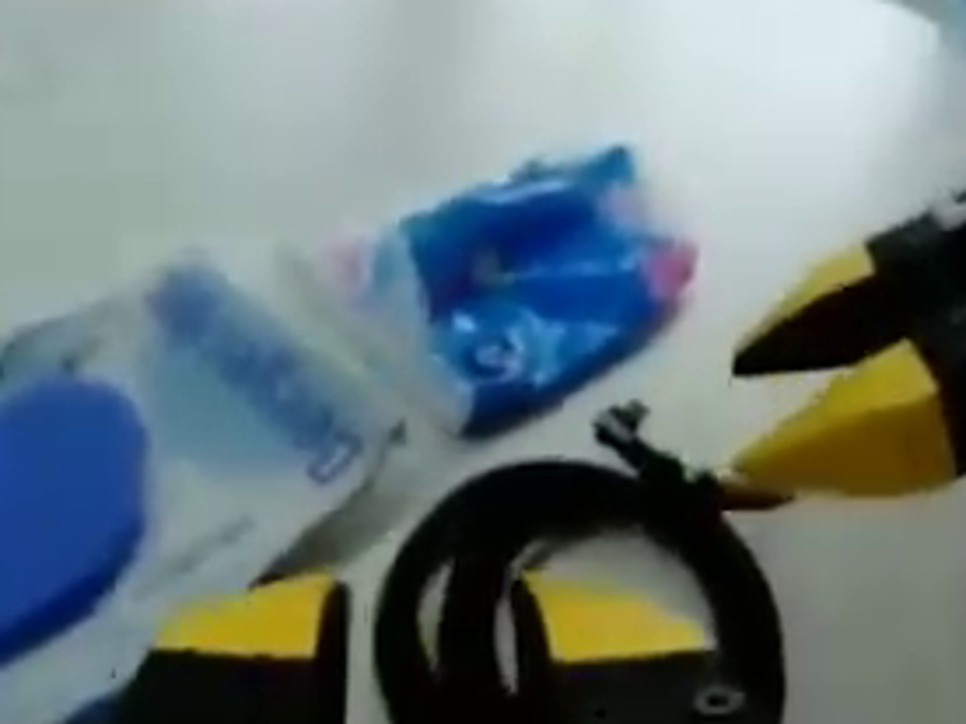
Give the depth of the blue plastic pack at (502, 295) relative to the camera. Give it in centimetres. 26.1 cm
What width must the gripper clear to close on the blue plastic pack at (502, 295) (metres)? 0.076 m
